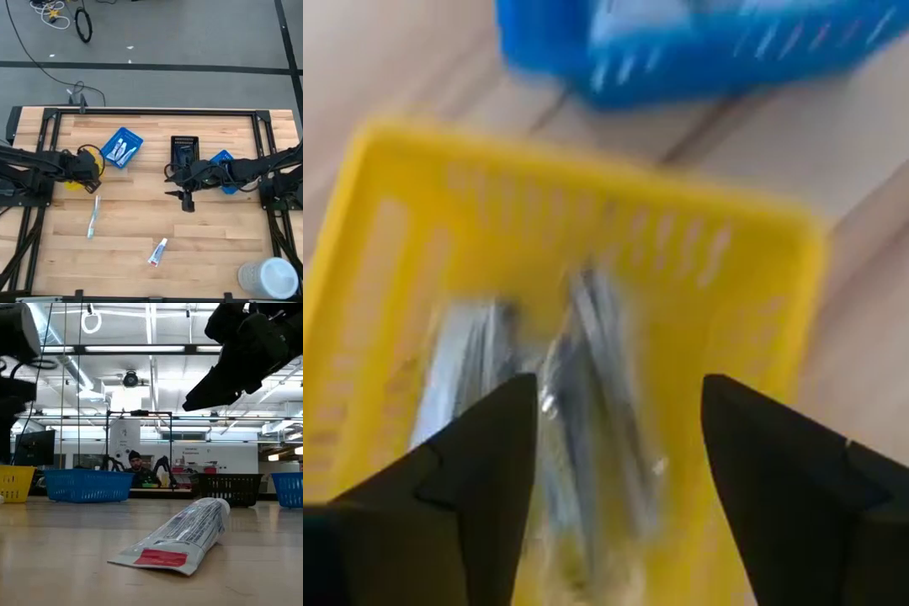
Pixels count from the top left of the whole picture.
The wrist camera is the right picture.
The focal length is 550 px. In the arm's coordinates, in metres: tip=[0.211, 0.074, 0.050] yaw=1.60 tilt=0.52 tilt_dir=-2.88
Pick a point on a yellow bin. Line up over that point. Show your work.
Yellow bin: at (369, 287)
Going straight down, the gripper lands at: (630, 400)
Gap right in the picture ≈ -0.069 m
Gap up in the picture ≈ 0.030 m
Picture right, in the arm's axes = (cos(yaw), sin(yaw)) = (cos(1.60), sin(1.60)) = (-0.029, 1.000)
Picture up, in the arm's axes = (-sin(yaw), cos(yaw)) = (-1.000, -0.029)
Move = gap right × picture right + gap up × picture up = -0.069 × (-0.029, 1.000) + 0.030 × (-1.000, -0.029) = (-0.028, -0.070) m
Target = tip + move = (0.211, 0.074) + (-0.028, -0.070) = (0.183, 0.004) m
Distance to move = √((-0.028)² + (-0.070)²) = 0.075 m
Lined up before moving (within 0.02 m)? 0.075 ≥ 0.02, so no
